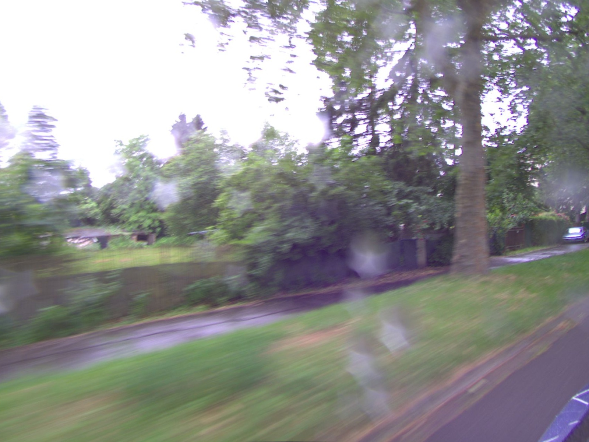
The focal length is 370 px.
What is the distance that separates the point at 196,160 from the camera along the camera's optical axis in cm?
2185

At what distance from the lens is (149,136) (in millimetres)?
52421

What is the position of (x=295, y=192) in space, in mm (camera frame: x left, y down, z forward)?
(-16, -968, 13055)

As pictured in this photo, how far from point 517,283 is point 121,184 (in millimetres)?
55841

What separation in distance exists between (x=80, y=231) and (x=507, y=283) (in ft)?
154

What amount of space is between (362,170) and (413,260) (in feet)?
21.2

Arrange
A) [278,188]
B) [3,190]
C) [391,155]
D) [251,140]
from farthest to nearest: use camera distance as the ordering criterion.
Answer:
[251,140] → [391,155] → [278,188] → [3,190]

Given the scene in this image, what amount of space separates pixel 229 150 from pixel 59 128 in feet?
53.2

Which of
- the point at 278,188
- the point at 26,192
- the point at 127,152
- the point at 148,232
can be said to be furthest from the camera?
the point at 127,152

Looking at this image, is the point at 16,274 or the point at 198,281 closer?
the point at 16,274

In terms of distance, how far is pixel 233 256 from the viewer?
12.1 meters

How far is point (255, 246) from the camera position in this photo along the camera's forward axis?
488 inches

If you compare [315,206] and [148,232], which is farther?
[148,232]

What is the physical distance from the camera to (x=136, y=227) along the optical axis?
46.0m

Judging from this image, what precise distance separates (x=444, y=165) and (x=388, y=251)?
778 cm

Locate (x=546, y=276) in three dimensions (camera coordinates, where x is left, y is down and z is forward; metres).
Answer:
(-5.50, 1.18, 8.07)

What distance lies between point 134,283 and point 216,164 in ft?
40.7

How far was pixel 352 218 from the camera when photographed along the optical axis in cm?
1338

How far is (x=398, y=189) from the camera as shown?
697 inches

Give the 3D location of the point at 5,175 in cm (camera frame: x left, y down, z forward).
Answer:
(665, -100, 833)

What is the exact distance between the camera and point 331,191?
1313 centimetres

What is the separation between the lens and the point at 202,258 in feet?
36.5

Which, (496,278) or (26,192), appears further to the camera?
(26,192)
